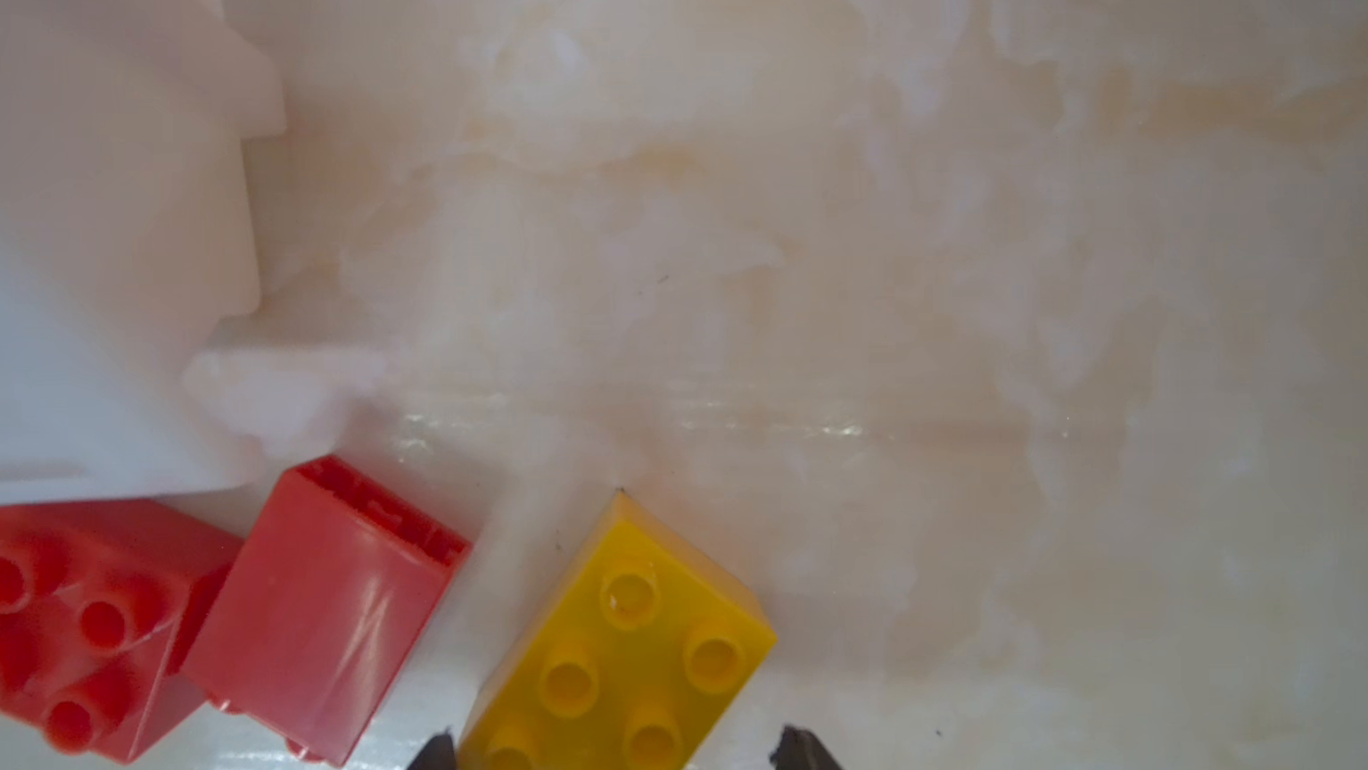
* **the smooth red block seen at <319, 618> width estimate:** 1.2 inches
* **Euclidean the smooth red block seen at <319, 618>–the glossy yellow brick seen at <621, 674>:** 2.0 inches
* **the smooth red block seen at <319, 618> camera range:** 3.8 inches
